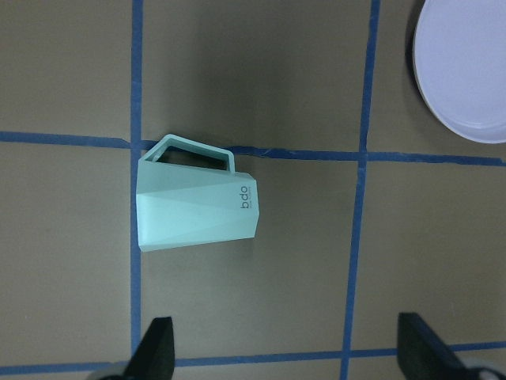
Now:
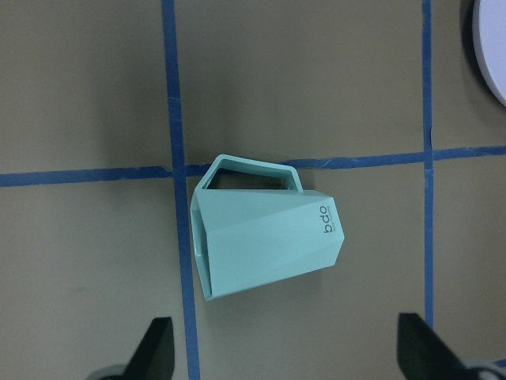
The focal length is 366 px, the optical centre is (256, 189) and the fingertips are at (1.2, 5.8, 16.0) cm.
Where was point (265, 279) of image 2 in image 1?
[183, 240]
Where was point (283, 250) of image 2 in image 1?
[202, 217]
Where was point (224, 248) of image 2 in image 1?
[150, 208]
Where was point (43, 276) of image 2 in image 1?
[17, 216]
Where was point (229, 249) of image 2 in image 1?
[154, 210]
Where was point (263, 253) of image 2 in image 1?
[184, 217]
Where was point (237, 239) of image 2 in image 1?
[162, 202]
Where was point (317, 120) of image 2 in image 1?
[261, 114]
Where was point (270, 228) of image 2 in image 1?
[192, 198]
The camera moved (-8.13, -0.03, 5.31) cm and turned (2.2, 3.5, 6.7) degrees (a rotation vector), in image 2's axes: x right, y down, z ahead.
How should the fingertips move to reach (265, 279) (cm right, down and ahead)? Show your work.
In image 1: (183, 240)
Lens distortion: small
With the camera's turn undone = (183, 240) rotated by (-2.2, -3.5, -6.7) degrees = (166, 265)
Parallax in x = 166 - 265 = -99 px
Pixels from centre = 166 - 256 = -90 px
Depth = (focal length × move right - pixels from centre × move ahead) / parallax = (366 × (-8.13) - (-90) × 5.31) / (-99) = (-2975.58 - (-477.9)) / (-99) = -2497.68 / (-99) = 25.2 cm
Right of the camera = (x - centre x) × depth / focal length = (265 - 256) × 25.2 / 366 = 0.6 cm
Down from the camera = (y - centre y) × depth / focal length = (279 - 189) × 25.2 / 366 = 6.2 cm
Offset = (right, down, depth) - fingertips = (0.6, 6.2, 25.2) - (1.2, 5.8, 16.0) = (-0.6, 0.4, 9.2) cm
Is that point where the fingertips would close? no
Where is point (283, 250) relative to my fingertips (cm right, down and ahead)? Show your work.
In image 1: (202, 217)
Lens distortion: small
With the camera's turn undone = (202, 217) rotated by (-2.2, -3.5, -6.7) degrees = (183, 239)
Parallax in x = 183 - 283 = -100 px
Pixels from centre = 183 - 256 = -73 px
Depth = (focal length × move right - pixels from centre × move ahead) / parallax = (366 × (-8.13) - (-73) × 5.31) / (-100) = (-2975.58 - (-387.63)) / (-100) = -2587.95 / (-100) = 25.9 cm
Right of the camera = (x - centre x) × depth / focal length = (283 - 256) × 25.9 / 366 = 1.9 cm
Down from the camera = (y - centre y) × depth / focal length = (250 - 189) × 25.9 / 366 = 4.3 cm
Offset = (right, down, depth) - fingertips = (1.9, 4.3, 25.9) - (1.2, 5.8, 16.0) = (0.7, -1.5, 9.9) cm
Is that point where the fingertips would close? no
